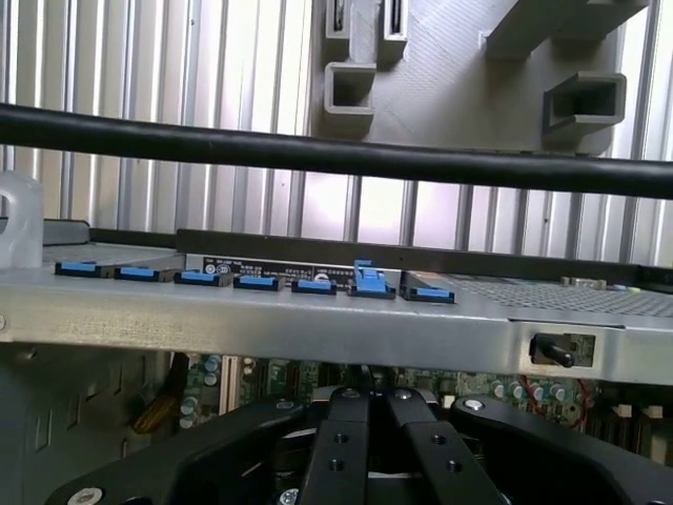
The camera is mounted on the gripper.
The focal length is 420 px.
Q: Please tell me the depth of the surface at (187, 54) as seen from the camera. Give it in millimetres.
A: Estimated at 282 millimeters.
Q: How far do you reckon the surface at (619, 110) is from the surface at (116, 230)? Give it in millimetres.
A: Estimated: 332 millimeters.
Q: Tell me the distance from the camera to the surface at (619, 110). Give it in millimetres.
A: The surface at (619, 110) sits about 245 millimeters away.
Q: Please tell me the depth of the surface at (575, 370) as seen from the camera. Give it in millimetres.
A: Close to 124 millimeters.
Q: Say the depth of the surface at (468, 144). Give it in millimetres.
A: Close to 283 millimeters.
Q: Compute the depth of the surface at (161, 237) in camera coordinates. Give it in millimetres.
A: 284 millimeters, roughly.
